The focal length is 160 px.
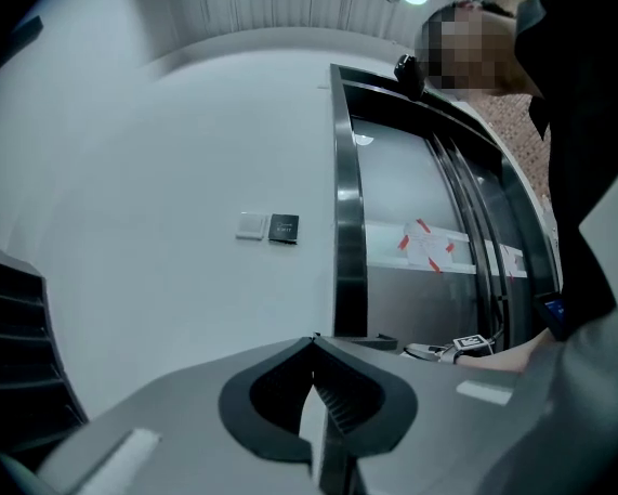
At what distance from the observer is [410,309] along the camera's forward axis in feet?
1.972

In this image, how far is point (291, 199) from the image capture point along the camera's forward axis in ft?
1.740

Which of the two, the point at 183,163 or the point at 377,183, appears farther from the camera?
the point at 377,183

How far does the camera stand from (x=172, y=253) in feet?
1.442

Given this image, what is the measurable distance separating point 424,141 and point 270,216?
147.1 cm

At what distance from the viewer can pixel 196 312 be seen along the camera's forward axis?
389 mm

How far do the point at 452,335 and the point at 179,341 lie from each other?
1.087 m

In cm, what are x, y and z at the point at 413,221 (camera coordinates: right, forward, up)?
(54.4, 76.0, 14.0)

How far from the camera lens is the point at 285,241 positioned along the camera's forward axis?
18.67 inches

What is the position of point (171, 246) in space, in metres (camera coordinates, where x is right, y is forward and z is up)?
(-0.454, 0.448, 0.009)

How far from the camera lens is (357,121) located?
106.2 cm

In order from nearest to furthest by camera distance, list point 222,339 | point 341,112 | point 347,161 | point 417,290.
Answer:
point 222,339 < point 347,161 < point 417,290 < point 341,112

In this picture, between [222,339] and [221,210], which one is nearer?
[222,339]

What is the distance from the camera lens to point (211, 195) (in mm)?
516

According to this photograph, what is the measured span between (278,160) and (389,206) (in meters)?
0.573

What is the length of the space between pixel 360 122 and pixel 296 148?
2.765ft

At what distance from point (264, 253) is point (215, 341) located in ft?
0.927

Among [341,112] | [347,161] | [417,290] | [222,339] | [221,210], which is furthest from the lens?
[341,112]

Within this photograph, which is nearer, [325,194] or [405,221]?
[325,194]

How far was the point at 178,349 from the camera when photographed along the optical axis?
34.5 cm

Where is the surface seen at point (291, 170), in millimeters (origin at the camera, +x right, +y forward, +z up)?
(-63, 570, 283)

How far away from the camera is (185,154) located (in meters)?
0.587

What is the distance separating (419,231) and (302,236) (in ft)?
2.088
